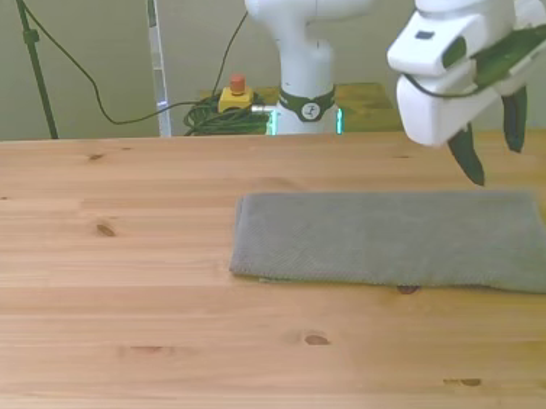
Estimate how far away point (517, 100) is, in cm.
63.5
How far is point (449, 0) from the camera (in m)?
0.531
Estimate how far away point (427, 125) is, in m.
0.567
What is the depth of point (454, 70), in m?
0.551
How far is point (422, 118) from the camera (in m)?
0.564
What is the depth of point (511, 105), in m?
0.635
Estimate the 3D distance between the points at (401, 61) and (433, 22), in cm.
4.7
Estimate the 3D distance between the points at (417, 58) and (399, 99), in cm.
5.3
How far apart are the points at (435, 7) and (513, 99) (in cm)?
16.6
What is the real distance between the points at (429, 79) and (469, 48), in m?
0.046
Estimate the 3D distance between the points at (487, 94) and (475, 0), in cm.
11.4
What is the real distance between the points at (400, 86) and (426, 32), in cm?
5.6
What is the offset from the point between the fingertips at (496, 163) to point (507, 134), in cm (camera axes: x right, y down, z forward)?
1.4, -3.4, 0.1
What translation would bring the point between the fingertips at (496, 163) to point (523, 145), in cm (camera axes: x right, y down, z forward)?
3.0, -2.0, -0.3
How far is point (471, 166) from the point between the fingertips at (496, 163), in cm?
4.9
